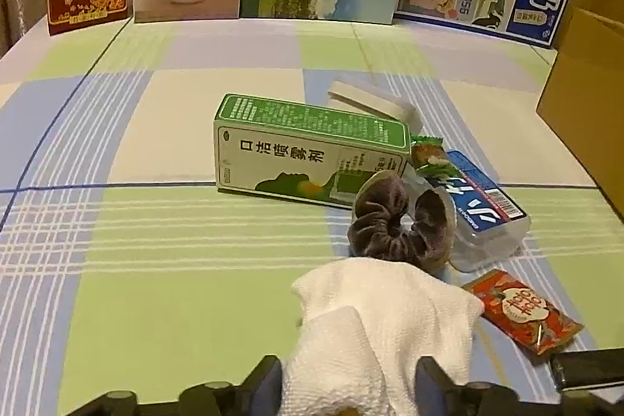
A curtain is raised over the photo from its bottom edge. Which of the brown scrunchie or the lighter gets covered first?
the lighter
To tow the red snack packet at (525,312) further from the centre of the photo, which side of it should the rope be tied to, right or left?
right
